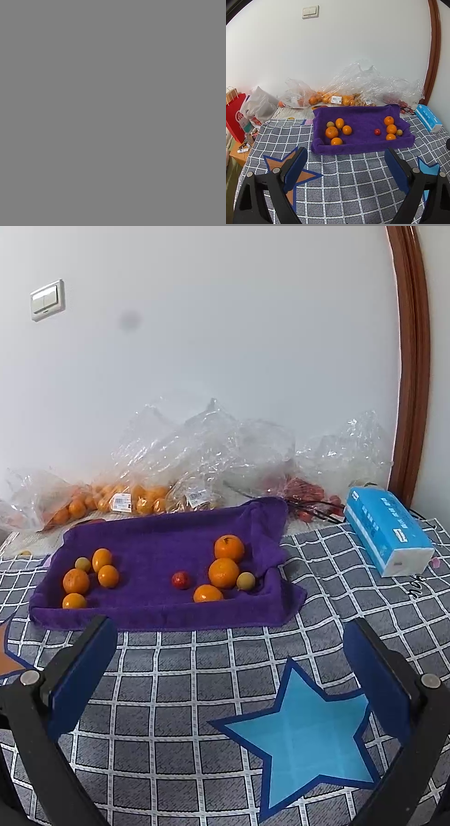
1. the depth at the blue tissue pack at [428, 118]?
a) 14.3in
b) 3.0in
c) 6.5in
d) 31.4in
a
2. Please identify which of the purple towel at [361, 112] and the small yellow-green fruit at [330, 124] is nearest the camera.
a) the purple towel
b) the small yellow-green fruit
b
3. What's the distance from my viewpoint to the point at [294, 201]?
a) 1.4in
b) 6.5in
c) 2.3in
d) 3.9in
b
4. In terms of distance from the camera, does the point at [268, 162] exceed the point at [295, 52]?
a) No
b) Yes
a
